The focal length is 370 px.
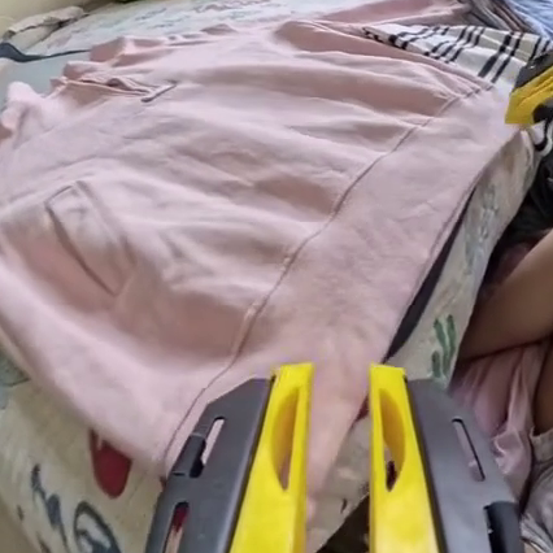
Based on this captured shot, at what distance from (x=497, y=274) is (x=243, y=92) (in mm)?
545

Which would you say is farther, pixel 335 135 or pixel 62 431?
pixel 335 135

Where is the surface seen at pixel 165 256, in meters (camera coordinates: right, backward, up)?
(-0.077, -0.252, 0.015)

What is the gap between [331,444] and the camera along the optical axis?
0.183 meters

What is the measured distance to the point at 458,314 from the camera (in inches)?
13.60

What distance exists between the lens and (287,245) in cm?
25.9

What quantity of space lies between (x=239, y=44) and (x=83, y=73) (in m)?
0.296

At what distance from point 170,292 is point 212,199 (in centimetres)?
10.1

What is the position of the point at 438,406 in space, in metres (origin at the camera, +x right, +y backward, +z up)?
(0.044, -0.089, -0.035)

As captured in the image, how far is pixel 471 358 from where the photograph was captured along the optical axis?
0.595 metres

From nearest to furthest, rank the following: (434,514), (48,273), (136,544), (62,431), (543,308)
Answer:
(434,514) < (136,544) < (62,431) < (48,273) < (543,308)

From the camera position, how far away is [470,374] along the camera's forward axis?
0.554 meters

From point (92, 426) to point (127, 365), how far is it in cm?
4.2

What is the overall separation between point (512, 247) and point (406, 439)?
31.08 inches

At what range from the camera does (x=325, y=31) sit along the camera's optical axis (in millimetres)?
560

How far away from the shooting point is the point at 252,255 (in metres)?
0.254

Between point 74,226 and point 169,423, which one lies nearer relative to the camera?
point 169,423

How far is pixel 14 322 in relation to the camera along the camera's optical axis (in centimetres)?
25.1

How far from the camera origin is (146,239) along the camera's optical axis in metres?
0.263

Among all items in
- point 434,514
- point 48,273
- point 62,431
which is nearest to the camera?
point 434,514

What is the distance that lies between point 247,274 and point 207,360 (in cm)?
6.3

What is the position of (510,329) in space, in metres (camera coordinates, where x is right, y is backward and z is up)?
(0.391, -0.526, -0.074)

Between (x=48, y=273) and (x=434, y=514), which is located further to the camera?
(x=48, y=273)
